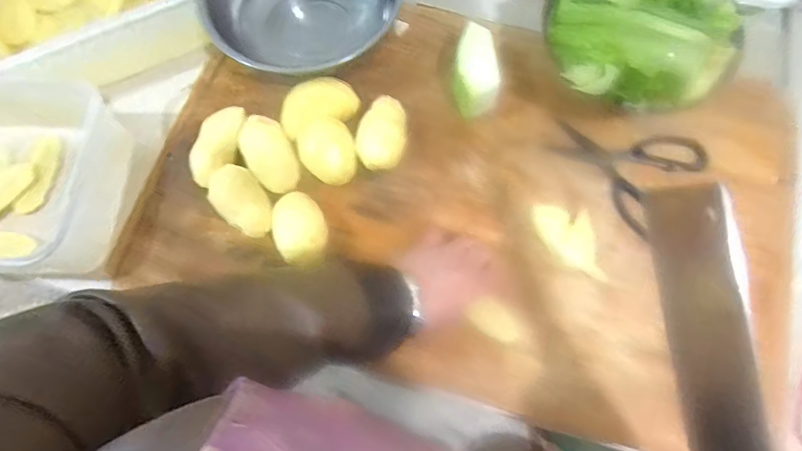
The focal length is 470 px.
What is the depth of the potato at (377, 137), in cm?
53.9
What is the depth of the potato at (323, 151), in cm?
51.7
